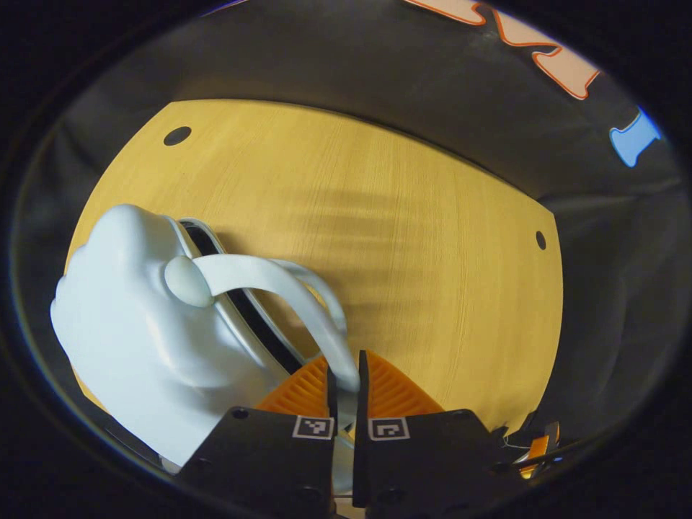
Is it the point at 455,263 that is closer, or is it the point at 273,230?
the point at 273,230

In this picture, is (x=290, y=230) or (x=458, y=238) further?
(x=458, y=238)

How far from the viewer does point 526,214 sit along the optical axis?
47.7 cm

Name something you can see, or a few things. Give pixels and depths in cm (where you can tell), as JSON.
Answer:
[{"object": "wooden table", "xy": [411, 238], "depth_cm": 36.1}, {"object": "suitcase", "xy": [138, 339]}, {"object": "curved handle", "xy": [285, 288], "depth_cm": 11.7}]

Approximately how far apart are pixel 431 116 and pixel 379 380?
453 millimetres

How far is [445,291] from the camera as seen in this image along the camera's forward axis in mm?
357

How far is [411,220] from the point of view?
36.8 centimetres

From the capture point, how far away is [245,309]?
21.2 centimetres

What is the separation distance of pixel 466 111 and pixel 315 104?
0.28m

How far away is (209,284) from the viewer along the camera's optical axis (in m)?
0.12

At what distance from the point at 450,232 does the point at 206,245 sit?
15.10 inches

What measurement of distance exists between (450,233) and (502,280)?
0.566 feet

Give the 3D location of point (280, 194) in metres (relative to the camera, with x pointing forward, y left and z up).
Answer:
(0.321, 0.098, 0.110)

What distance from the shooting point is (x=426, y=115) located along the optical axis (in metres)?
0.33

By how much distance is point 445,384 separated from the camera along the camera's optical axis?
0.32m

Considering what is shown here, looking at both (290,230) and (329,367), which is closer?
(329,367)

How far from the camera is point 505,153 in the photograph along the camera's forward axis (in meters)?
0.36

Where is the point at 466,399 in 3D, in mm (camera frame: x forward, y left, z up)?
(317, -227, -302)
